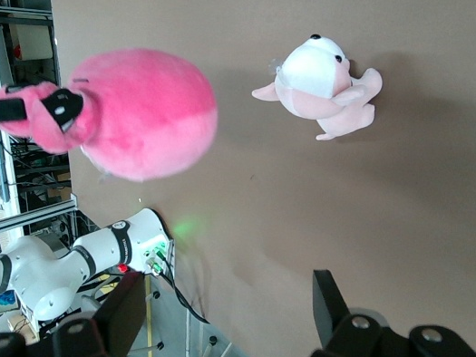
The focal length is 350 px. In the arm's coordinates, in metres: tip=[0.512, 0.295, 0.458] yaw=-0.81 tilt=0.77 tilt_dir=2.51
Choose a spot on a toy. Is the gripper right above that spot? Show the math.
Toy: at (315, 86)
Going straight down, the gripper lands at: (465, 136)
Error right in the picture ~ -0.149 m
Error up in the picture ~ 0.073 m
Picture right, in the arm's axes = (cos(yaw), sin(yaw)) = (cos(-0.81), sin(-0.81)) = (0.689, -0.724)
Picture up, in the arm's axes = (-sin(yaw), cos(yaw)) = (0.724, 0.689)
Move = error right * picture right + error up * picture up = -0.149 * (0.689, -0.724) + 0.073 * (0.724, 0.689) = (-0.050, 0.158) m
Target = tip + move = (0.512, 0.295) + (-0.050, 0.158) = (0.462, 0.453) m
Length of the move = sqrt((-0.050)**2 + 0.158**2) = 0.166 m
Lined up (within 0.02 m)? 0.166 >= 0.02, so no
